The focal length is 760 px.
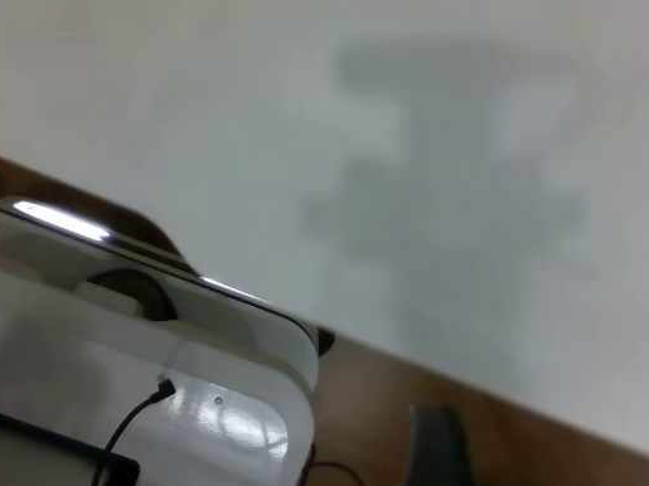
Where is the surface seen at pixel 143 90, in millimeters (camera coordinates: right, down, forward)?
(-108, -91, 458)

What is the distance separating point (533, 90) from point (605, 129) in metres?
0.049

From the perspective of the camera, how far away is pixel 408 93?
17.97 inches

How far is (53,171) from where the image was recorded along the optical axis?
0.470 m

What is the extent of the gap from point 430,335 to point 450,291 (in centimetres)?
3.1

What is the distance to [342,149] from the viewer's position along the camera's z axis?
464 millimetres

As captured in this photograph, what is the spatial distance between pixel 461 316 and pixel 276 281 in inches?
4.67

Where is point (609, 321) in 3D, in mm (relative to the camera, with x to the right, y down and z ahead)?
(178, 49, 482)

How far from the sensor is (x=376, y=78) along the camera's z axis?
1.492 feet

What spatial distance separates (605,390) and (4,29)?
0.428 m

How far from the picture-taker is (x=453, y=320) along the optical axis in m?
0.483

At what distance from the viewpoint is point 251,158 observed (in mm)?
466

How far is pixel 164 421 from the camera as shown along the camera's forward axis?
60.2cm

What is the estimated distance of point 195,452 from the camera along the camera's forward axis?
60.6 centimetres

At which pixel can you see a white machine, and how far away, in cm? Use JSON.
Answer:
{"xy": [116, 353], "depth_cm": 59.3}
